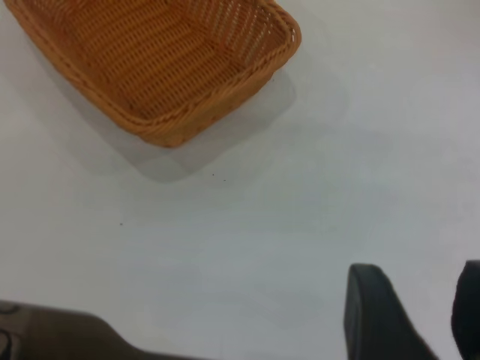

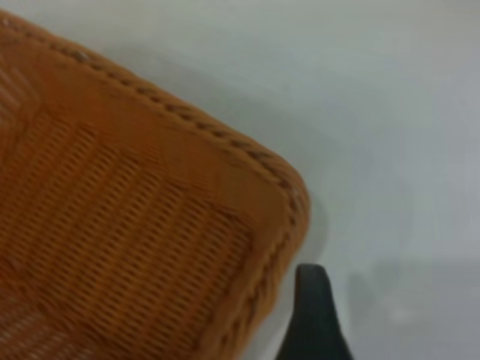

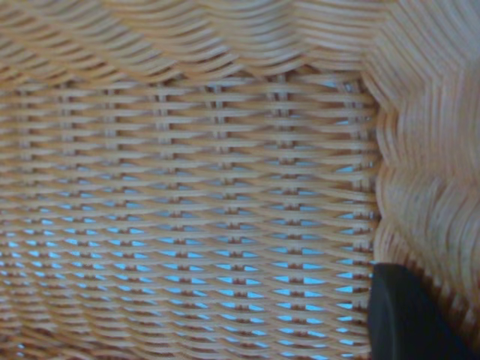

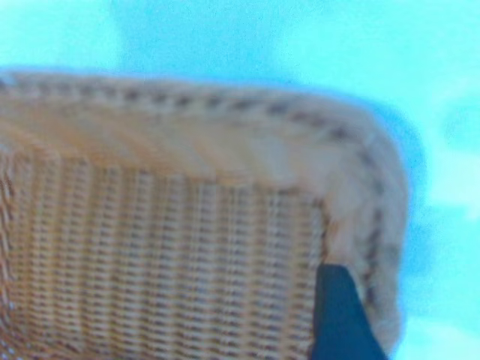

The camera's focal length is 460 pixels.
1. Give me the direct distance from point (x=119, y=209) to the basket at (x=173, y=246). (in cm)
4.3 cm
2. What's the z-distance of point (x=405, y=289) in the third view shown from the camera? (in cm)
10.8 cm
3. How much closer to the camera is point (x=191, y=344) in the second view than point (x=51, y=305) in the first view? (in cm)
9.5 cm
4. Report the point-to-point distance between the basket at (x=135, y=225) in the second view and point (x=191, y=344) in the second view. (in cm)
9.5 cm
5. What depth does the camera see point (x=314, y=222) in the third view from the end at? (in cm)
32.7 cm
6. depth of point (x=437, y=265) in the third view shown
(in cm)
10.9 cm
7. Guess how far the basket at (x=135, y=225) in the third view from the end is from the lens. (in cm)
34.4 cm
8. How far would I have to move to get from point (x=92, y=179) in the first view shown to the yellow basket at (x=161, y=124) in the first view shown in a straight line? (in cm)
12.8 cm
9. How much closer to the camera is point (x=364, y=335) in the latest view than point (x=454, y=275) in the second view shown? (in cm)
20.8 cm
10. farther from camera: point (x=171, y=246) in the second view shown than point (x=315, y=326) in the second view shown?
yes
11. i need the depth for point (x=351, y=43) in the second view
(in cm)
36.0 cm
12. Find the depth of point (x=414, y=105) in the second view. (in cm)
33.4 cm
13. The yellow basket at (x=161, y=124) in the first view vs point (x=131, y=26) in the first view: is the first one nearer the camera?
yes
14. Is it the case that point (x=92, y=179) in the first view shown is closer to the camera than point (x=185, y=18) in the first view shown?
yes
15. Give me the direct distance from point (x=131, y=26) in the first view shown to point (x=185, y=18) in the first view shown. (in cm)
6.3 cm
